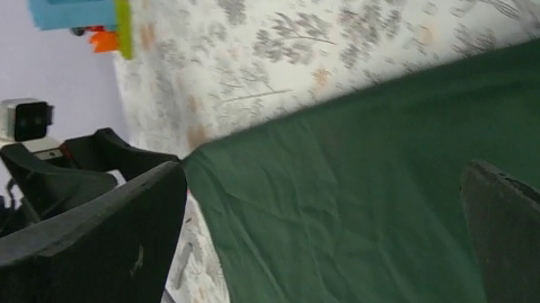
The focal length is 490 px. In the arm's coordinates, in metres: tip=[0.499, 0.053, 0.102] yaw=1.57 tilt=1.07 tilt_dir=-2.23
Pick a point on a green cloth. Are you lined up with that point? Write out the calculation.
Green cloth: pixel (326, 188)
Where the gripper would land if lowered straight down: (508, 115)
Error right in the image ≈ -0.134 m
Error up in the image ≈ -0.089 m
Image right, in the arm's axes = (cos(yaw), sin(yaw)) = (cos(1.57), sin(1.57)) = (0.001, 1.000)
Image up, in the arm's axes = (-sin(yaw), cos(yaw)) = (-1.000, 0.001)
Move = error right × image right + error up × image up = -0.134 × (0.001, 1.000) + (-0.089) × (-1.000, 0.001) = (0.089, -0.134) m
Goal = tip + move = (0.499, 0.053) + (0.089, -0.134) = (0.588, -0.081) m
Length of the move = √(0.089² + (-0.134)²) = 0.161 m
Lined up (within 0.02 m)? 0.161 ≥ 0.02, so no
